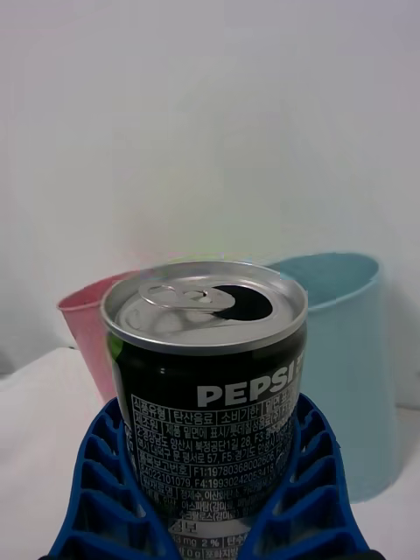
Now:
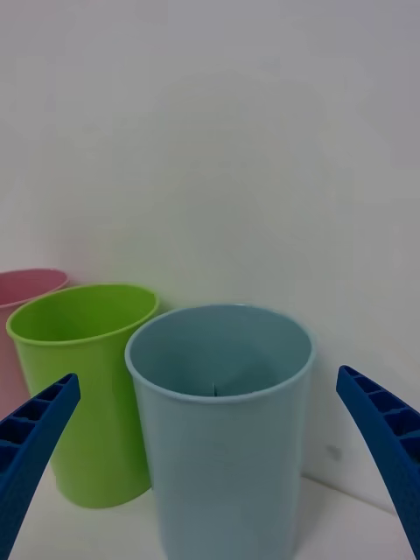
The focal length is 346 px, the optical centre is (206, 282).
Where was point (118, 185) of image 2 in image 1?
[183, 187]
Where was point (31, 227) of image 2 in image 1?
[115, 244]
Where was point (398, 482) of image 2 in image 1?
on the gripper
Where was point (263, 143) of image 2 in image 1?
[301, 114]
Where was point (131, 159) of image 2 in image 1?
[190, 161]
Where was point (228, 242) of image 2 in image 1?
[287, 208]
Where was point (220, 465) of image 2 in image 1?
[320, 379]
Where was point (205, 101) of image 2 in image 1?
[243, 95]
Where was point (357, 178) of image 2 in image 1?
[391, 118]
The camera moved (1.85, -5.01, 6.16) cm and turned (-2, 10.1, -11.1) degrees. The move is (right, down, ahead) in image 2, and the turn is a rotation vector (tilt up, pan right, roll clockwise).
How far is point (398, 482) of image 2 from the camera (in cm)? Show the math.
In image 1: it moves with the camera, so can't triangulate
Depth ≈ 9.1 cm
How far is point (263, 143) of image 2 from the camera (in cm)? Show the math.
In image 1: (301, 114)
Lens distortion: small
Corrected for the turn = (301, 114) rotated by (2, -10.1, 11.1) degrees = (270, 121)
Parallax in y = 121 - 143 = -22 px
Pixels from centre = 121 - 282 = -161 px
Depth = (focal length * move down - pixels from centre * move ahead) / parallax = (346 * (-5.01) - (-161) * 6.16) / (-22) = (-1733.46 - (-991.76)) / (-22) = -741.7 / (-22) = 33.7 cm
